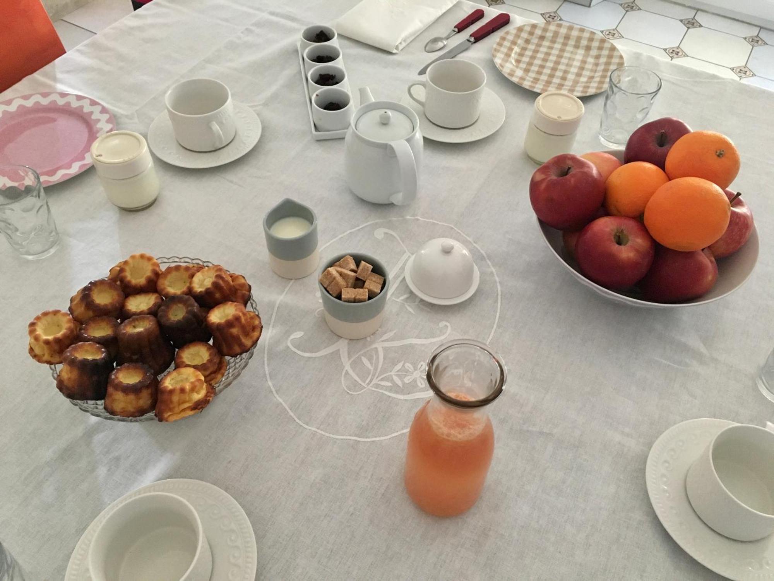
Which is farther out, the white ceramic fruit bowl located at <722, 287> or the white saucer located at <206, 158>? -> white saucer
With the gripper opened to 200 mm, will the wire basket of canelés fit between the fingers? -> no
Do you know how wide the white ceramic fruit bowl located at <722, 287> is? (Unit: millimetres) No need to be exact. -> 244
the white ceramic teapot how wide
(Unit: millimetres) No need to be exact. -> 101
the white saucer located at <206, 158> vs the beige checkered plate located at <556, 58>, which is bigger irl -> beige checkered plate
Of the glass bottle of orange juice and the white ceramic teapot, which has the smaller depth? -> glass bottle of orange juice
